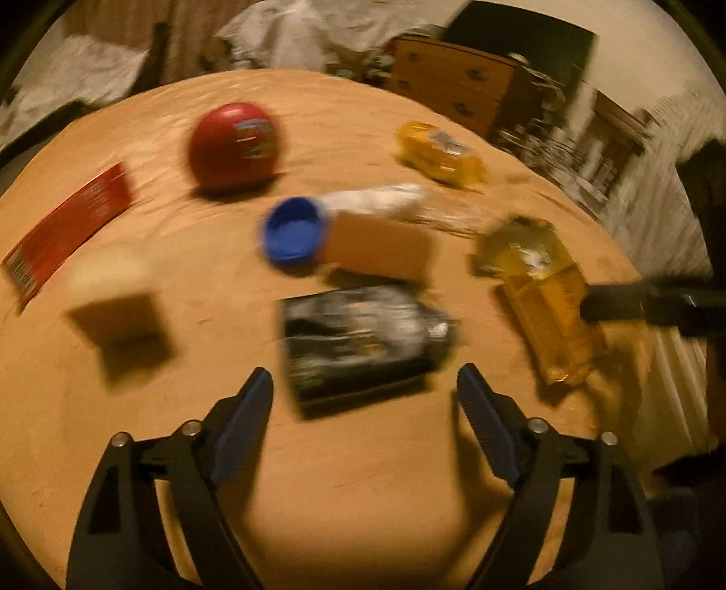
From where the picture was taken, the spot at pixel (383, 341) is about 10.8 centimeters away.
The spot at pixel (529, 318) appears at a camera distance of 13.4 centimeters.
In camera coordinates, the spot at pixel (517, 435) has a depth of 6.7 centimeters.
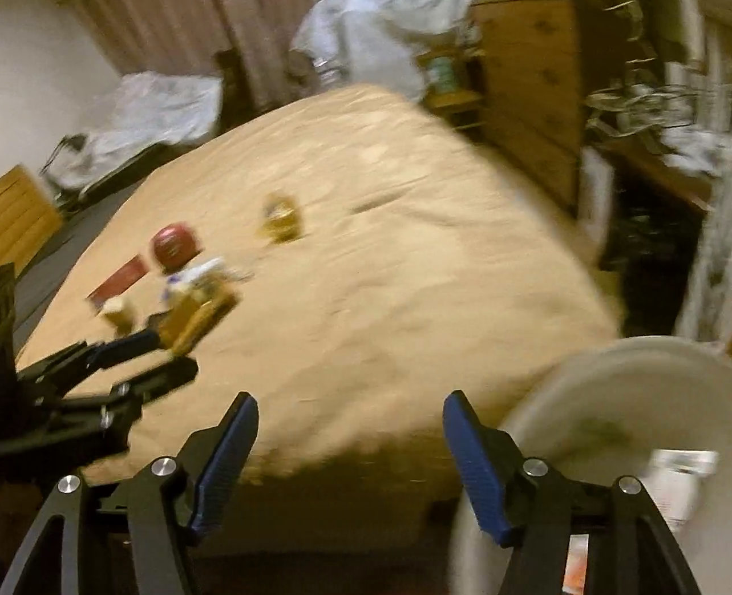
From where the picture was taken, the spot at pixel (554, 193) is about 119.3 centimeters away.
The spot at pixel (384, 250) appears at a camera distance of 36.9 centimeters.
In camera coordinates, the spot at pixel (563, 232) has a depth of 109.8 centimeters.
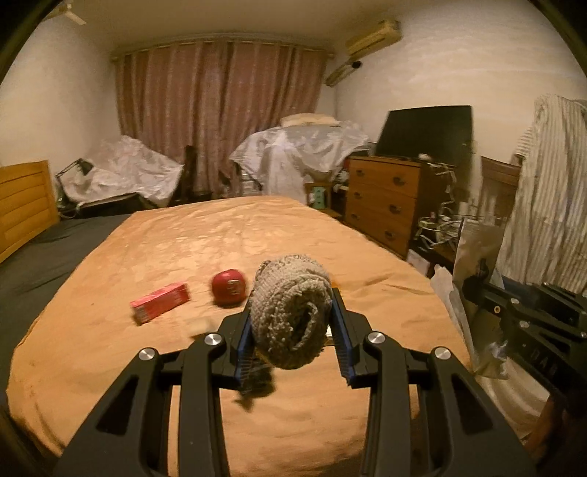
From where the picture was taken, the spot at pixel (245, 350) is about 7.7 centimeters away.
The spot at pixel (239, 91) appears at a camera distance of 207.7 centimeters.
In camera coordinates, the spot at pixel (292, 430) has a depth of 20.3 centimeters.
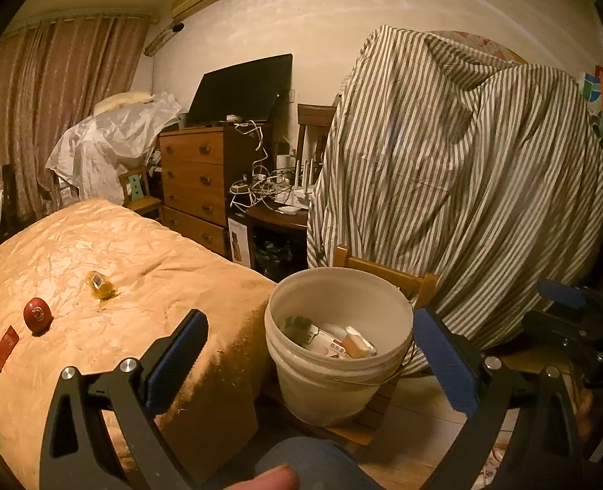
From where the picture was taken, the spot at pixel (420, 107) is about 68.2 centimeters away.
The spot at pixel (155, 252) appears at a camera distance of 56.5 centimeters.
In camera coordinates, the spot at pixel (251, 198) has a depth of 121.7 centimeters.
